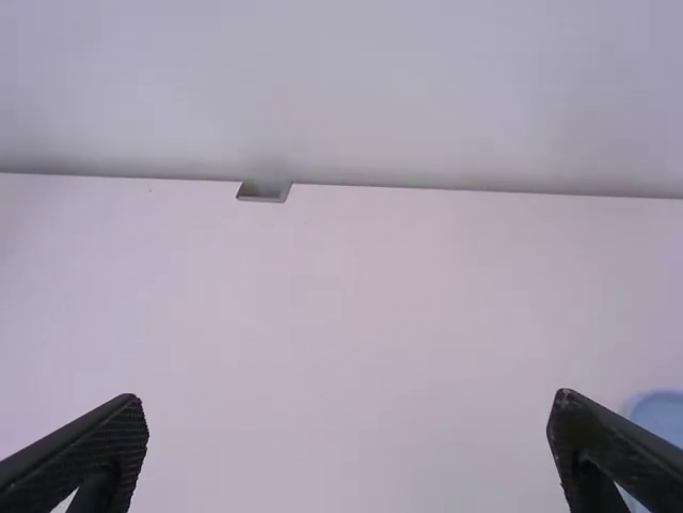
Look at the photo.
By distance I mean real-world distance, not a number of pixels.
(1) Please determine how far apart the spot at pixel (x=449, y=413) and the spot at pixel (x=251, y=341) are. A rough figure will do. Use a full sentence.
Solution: The distance from the spot at pixel (x=449, y=413) to the spot at pixel (x=251, y=341) is 18 centimetres.
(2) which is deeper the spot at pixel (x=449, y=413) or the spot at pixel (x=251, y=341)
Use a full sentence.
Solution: Out of the spot at pixel (x=449, y=413) and the spot at pixel (x=251, y=341), the one further from the camera is the spot at pixel (x=251, y=341).
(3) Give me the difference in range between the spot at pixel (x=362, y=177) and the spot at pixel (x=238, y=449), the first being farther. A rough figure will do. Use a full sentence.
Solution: The distance from the camera to the spot at pixel (x=362, y=177) minus the distance to the spot at pixel (x=238, y=449) comes out to 17 centimetres.
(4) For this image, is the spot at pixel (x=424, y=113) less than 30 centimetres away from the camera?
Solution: no
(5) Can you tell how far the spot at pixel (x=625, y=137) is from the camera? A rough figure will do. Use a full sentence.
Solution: The depth at the spot at pixel (x=625, y=137) is 39 centimetres.
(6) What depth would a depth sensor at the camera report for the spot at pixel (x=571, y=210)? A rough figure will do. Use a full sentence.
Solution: The spot at pixel (x=571, y=210) is at a depth of 42 centimetres.
